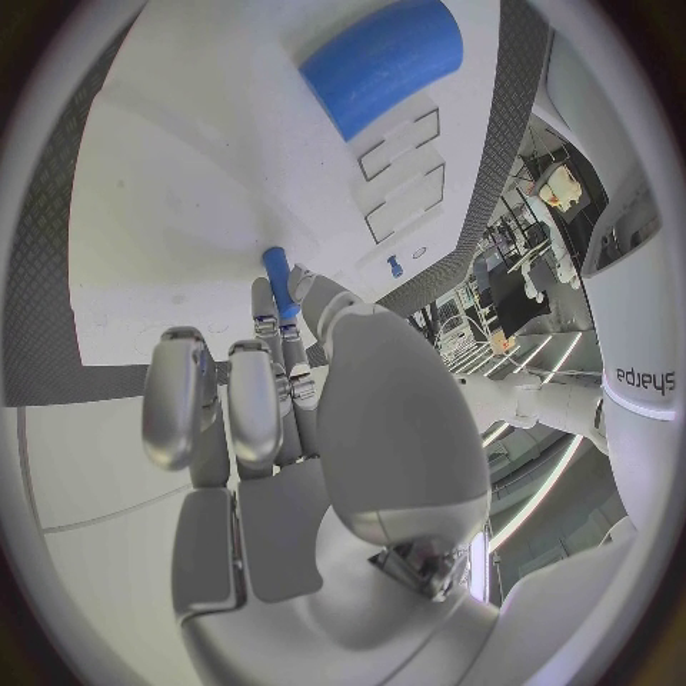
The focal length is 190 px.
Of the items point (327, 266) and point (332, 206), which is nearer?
point (332, 206)

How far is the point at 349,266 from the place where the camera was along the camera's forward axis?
7.92 inches

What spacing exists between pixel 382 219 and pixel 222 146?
0.371 feet

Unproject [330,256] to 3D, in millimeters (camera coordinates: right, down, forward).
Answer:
(-5, -65, 175)

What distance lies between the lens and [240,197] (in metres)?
0.088

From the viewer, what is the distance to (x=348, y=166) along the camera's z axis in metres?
0.101

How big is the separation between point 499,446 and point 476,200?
11.068ft

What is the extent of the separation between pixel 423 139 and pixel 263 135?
9.2 cm

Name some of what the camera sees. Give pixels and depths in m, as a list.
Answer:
- peg (280, 282): 0.120 m

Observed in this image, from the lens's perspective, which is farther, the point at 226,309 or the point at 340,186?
the point at 226,309

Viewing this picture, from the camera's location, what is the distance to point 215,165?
6.6 cm

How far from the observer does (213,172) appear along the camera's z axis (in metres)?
0.068

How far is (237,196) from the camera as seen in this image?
0.086 meters

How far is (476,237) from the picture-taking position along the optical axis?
0.981ft

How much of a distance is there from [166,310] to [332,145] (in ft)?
0.501

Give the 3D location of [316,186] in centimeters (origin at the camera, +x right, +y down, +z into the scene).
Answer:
(-1.2, -7.8, 10.5)

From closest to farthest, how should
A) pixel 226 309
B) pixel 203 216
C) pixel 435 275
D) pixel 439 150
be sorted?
1. pixel 203 216
2. pixel 439 150
3. pixel 226 309
4. pixel 435 275

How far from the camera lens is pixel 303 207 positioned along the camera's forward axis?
11.6 centimetres
